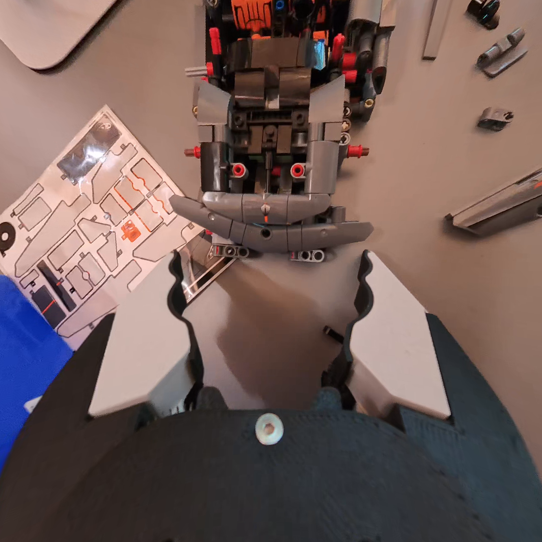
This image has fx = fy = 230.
**Camera distance of the spot at x=487, y=69, in inches? No need to be exact.**
Approx. 6 inches.

**What's the camera depth reading for the spot at x=86, y=118, in inches? No need to be exact.**
Approx. 7 inches.

**How far away from the viewer does the spot at x=499, y=262 sit, in inches? No need to be exact.**
Approx. 5 inches.

**From the camera, how far is the spot at x=377, y=330, in inches? No need to be exact.**
Approx. 3 inches.

**How far into the scene is the spot at x=41, y=169, counting from the camera, in inches? No need to be exact.**
Approx. 7 inches.

**how far is it the spot at x=499, y=262 to the spot at x=487, y=69
Give it in inches. No need to be exact.**
Approx. 5 inches.

**I want to know how far the spot at x=305, y=21 is from the camera. Give it in inches. No need to be exact.**
Approx. 5 inches.

